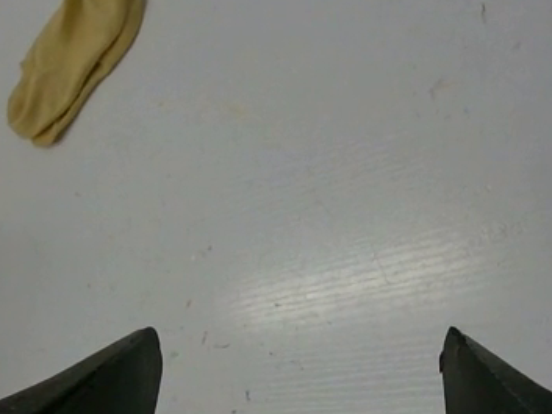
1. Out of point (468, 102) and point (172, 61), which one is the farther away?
point (172, 61)
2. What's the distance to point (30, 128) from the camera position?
526 millimetres
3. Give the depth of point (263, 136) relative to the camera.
416 millimetres
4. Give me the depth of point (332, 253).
375 millimetres
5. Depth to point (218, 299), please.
418 millimetres
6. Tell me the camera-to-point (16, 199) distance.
555 millimetres
